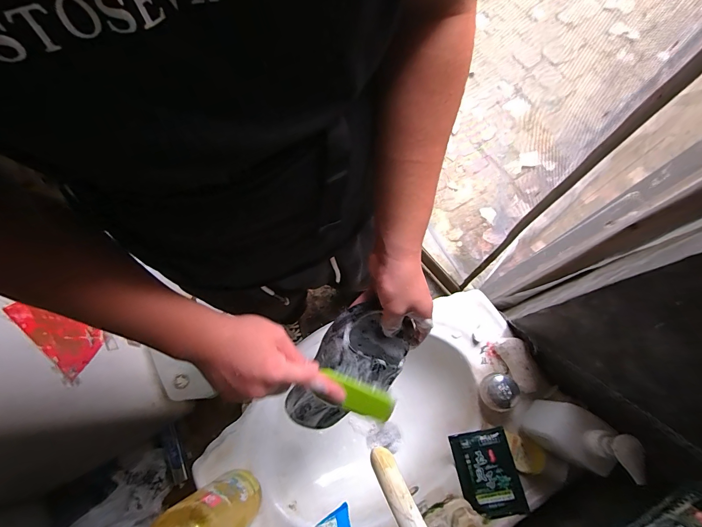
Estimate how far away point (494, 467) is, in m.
0.541
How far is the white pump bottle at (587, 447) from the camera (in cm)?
47.0
